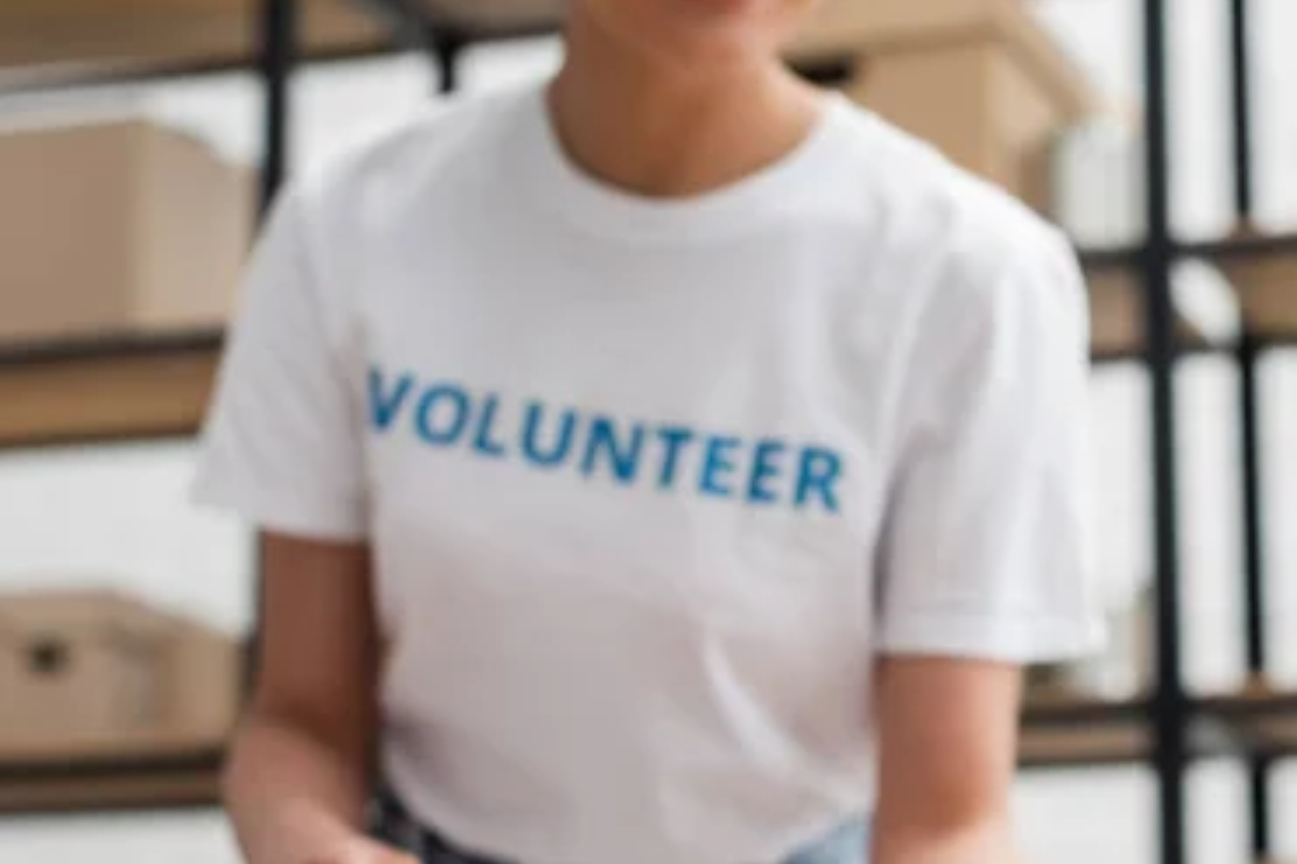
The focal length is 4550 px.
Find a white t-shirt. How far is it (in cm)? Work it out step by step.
Location: (662, 466)
Edge pixels: (208, 432), (1081, 501)
Apparent size = sqrt((1081 - 208)^2 + (501 - 432)^2) = 876 px
True size ≈ 43.5 cm
Distance from the camera = focal length * true size / apparent size = 4550 * 43.5 / 876 = 225.9 cm
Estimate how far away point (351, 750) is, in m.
2.316
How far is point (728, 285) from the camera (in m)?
2.252
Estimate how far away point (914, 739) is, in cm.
223.7
